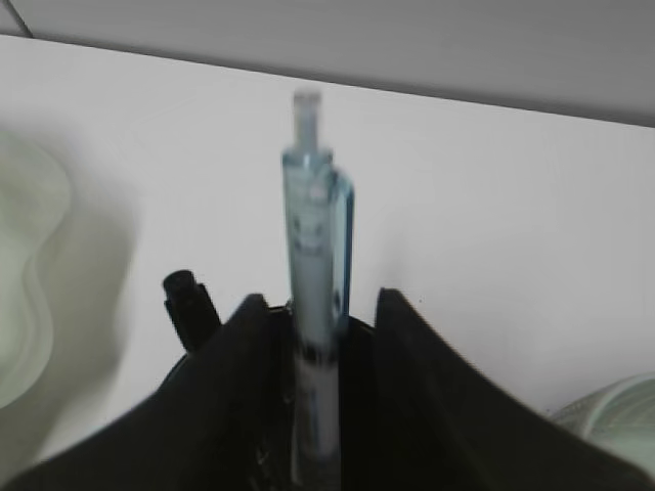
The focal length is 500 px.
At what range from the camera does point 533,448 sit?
2.47 inches

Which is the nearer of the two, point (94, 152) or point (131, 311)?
point (131, 311)

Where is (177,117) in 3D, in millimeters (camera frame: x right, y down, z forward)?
(-88, -63, 291)

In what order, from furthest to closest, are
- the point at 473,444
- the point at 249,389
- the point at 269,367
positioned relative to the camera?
1. the point at 269,367
2. the point at 249,389
3. the point at 473,444

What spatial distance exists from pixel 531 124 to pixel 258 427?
255 millimetres

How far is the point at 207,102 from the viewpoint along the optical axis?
0.297 meters

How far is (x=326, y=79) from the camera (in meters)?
0.311

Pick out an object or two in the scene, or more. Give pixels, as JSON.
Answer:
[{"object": "pen", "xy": [311, 307]}]

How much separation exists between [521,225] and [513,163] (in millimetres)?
39

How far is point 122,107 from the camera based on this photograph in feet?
0.959

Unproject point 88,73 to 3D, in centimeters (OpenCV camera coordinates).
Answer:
(-14.5, -9.2, 30.4)

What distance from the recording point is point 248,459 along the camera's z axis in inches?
3.55

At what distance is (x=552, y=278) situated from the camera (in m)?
0.252

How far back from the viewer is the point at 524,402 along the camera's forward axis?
22.7 cm

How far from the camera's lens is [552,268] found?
0.255 metres

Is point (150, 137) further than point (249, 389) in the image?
Yes

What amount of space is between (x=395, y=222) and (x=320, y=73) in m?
0.109

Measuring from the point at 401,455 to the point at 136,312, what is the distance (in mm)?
178
